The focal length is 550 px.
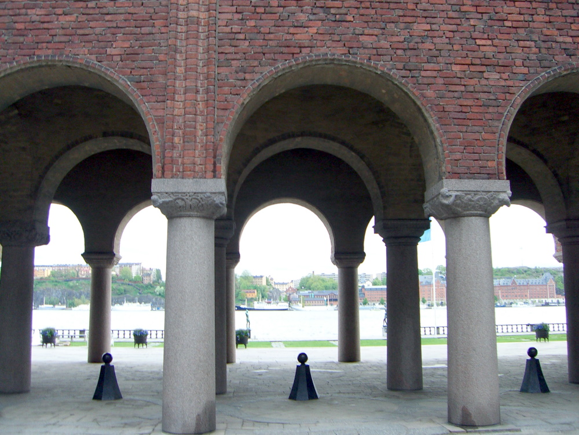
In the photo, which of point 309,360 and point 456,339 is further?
point 309,360

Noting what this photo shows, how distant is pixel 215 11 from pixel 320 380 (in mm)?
8428

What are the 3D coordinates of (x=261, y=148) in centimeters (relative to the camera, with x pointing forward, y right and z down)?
(1149, -57, -143)

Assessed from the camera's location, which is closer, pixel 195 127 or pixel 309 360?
pixel 195 127

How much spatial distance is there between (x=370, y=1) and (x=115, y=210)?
1082 cm

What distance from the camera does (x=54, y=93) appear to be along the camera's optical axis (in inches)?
427

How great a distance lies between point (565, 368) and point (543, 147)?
6.53 m

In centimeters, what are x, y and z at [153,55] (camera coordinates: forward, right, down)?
(796, -196, -233)

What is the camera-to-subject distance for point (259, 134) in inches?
450

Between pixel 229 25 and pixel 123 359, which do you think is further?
pixel 123 359

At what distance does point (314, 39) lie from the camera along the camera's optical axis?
8000 mm

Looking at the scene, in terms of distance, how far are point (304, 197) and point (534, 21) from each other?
359 inches

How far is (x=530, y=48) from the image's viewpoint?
8.19 meters

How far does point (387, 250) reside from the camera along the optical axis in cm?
1173

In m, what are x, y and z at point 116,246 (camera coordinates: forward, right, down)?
(16.92, -5.31, 0.90)

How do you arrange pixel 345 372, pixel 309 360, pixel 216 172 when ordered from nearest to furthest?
pixel 216 172
pixel 345 372
pixel 309 360

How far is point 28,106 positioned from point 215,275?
16.5 ft

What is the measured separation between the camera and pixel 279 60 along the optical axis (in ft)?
26.1

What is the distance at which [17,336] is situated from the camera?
35.3 feet

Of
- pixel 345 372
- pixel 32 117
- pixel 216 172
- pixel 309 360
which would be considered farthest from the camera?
pixel 309 360

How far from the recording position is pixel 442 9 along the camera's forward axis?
8.29 meters

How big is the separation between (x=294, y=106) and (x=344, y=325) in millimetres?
7848

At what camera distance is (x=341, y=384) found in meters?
12.2
